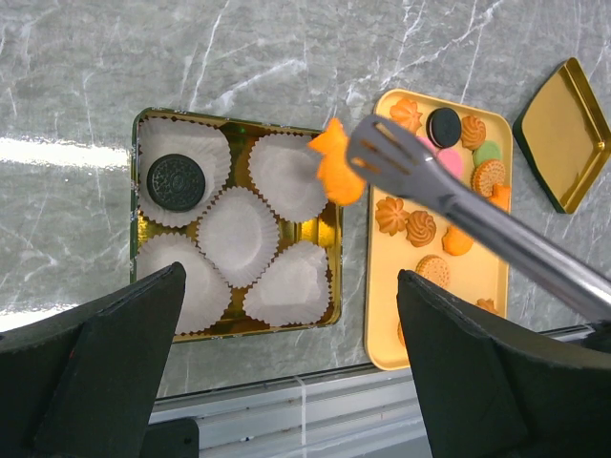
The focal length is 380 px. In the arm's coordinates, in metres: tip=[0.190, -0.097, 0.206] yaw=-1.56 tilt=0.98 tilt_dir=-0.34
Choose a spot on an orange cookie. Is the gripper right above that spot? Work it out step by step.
Orange cookie: at (489, 176)
Where the gripper would land: (200, 254)
Gap right in the image ≈ 0.345 m
Gap up in the image ≈ 0.093 m
Image right, in the arm's axes = (cos(yaw), sin(yaw)) = (cos(-1.56), sin(-1.56)) = (0.011, -1.000)
Image up, in the arm's axes = (-sin(yaw), cos(yaw)) = (1.000, 0.011)
Move = gap right × image right + gap up × image up = 0.345 × (0.011, -1.000) + 0.093 × (1.000, 0.011) = (0.097, -0.344) m
Goal = tip + move = (0.190, -0.097) + (0.097, -0.344) = (0.287, -0.441) m
Distance to move = √(0.097² + (-0.344)²) = 0.357 m
Lined up (within 0.02 m)? 0.357 ≥ 0.02, so no
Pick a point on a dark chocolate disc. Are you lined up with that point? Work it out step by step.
Dark chocolate disc: at (175, 178)
Where the gripper would land: (200, 254)
Gap right in the image ≈ -0.020 m
Gap up in the image ≈ 0.060 m
Image right, in the arm's axes = (cos(yaw), sin(yaw)) = (cos(-1.56), sin(-1.56)) = (0.011, -1.000)
Image up, in the arm's axes = (-sin(yaw), cos(yaw)) = (1.000, 0.011)
Move = gap right × image right + gap up × image up = -0.020 × (0.011, -1.000) + 0.060 × (1.000, 0.011) = (0.060, 0.021) m
Goal = tip + move = (0.190, -0.097) + (0.060, 0.021) = (0.250, -0.076) m
Distance to move = √(0.060² + 0.021²) = 0.064 m
Lined up (within 0.02 m)? 0.064 ≥ 0.02, so no
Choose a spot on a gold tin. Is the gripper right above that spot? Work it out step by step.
Gold tin: at (321, 231)
Where the gripper would land: (200, 254)
Gap right in the image ≈ 0.110 m
Gap up in the image ≈ 0.021 m
Image right, in the arm's axes = (cos(yaw), sin(yaw)) = (cos(-1.56), sin(-1.56)) = (0.011, -1.000)
Image up, in the arm's axes = (-sin(yaw), cos(yaw)) = (1.000, 0.011)
Move = gap right × image right + gap up × image up = 0.110 × (0.011, -1.000) + 0.021 × (1.000, 0.011) = (0.022, -0.110) m
Goal = tip + move = (0.190, -0.097) + (0.022, -0.110) = (0.212, -0.207) m
Distance to move = √(0.022² + (-0.110)²) = 0.112 m
Lined up (within 0.02 m)? 0.112 ≥ 0.02, so no
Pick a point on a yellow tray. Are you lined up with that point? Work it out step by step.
Yellow tray: at (480, 274)
Where the gripper would land: (200, 254)
Gap right in the image ≈ 0.359 m
Gap up in the image ≈ -0.030 m
Image right, in the arm's axes = (cos(yaw), sin(yaw)) = (cos(-1.56), sin(-1.56)) = (0.011, -1.000)
Image up, in the arm's axes = (-sin(yaw), cos(yaw)) = (1.000, 0.011)
Move = gap right × image right + gap up × image up = 0.359 × (0.011, -1.000) + (-0.030) × (1.000, 0.011) = (-0.026, -0.359) m
Goal = tip + move = (0.190, -0.097) + (-0.026, -0.359) = (0.164, -0.456) m
Distance to move = √((-0.026)² + (-0.359)²) = 0.360 m
Lined up (within 0.02 m)? 0.360 ≥ 0.02, so no
